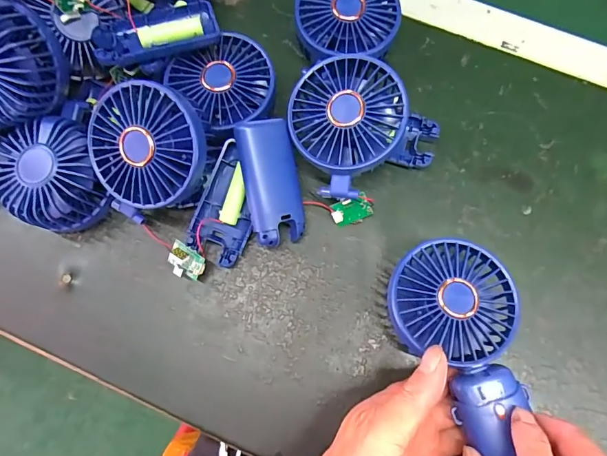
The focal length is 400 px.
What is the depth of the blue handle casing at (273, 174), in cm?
30.8
